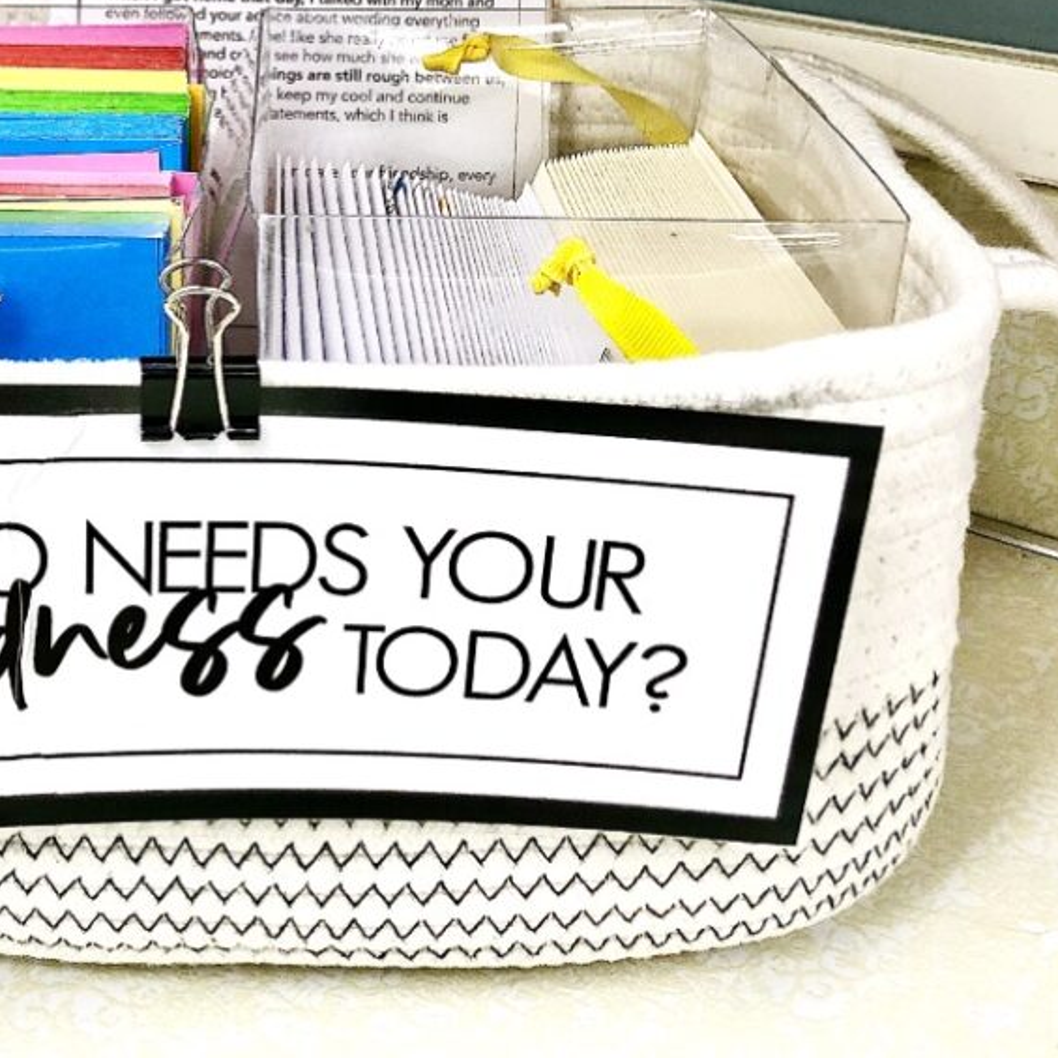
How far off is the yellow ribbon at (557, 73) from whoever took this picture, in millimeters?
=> About 665 millimeters from the camera.
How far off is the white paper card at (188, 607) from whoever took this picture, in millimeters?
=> About 473 millimeters from the camera.
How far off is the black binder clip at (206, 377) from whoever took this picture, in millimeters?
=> About 458 millimeters from the camera.
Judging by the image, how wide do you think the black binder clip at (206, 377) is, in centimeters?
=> 2 centimeters or so.
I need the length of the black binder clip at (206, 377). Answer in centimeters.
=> Maybe 3 centimeters.
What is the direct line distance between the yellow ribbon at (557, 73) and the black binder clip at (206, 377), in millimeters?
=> 241 millimeters
